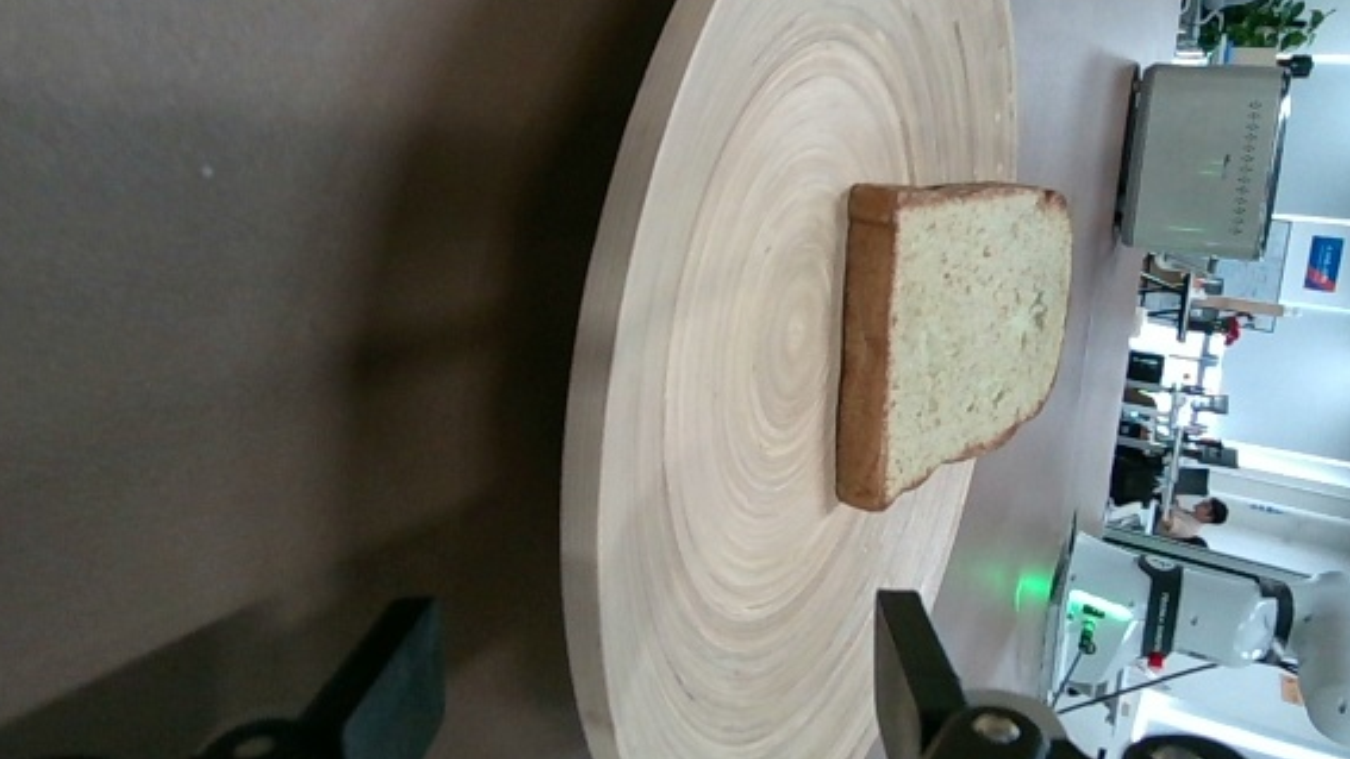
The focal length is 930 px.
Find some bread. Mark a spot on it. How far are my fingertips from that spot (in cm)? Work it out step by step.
Where the fingertips would meet: pixel (661, 627), depth ≈ 16.4 cm
Bread: pixel (958, 270), depth ≈ 34.5 cm
Forward = object depth - fingertip depth = 34.5 - 16.4 = 18.1 cm
Right of the fingertips ≈ 10.0 cm
Down from the fingertips ≈ -6.6 cm
Total distance = √(forward² + right² + down²) = √(18.1² + 10.0² + (-6.6)²) = 21.7 cm
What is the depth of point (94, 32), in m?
0.114
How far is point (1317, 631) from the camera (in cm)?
112.1
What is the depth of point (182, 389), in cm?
13.1
